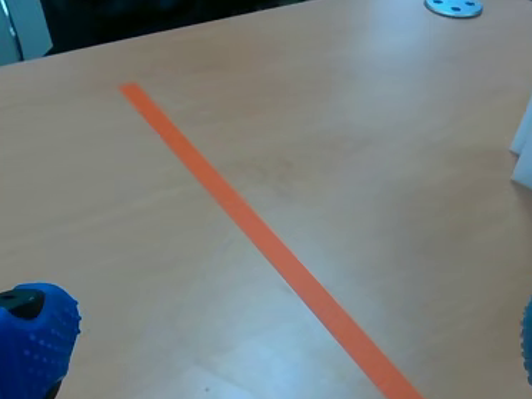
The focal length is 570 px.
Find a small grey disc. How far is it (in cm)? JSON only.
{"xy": [456, 6], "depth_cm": 69.0}
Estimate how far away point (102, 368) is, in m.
0.338
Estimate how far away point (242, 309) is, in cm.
37.1
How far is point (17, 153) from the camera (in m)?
0.469
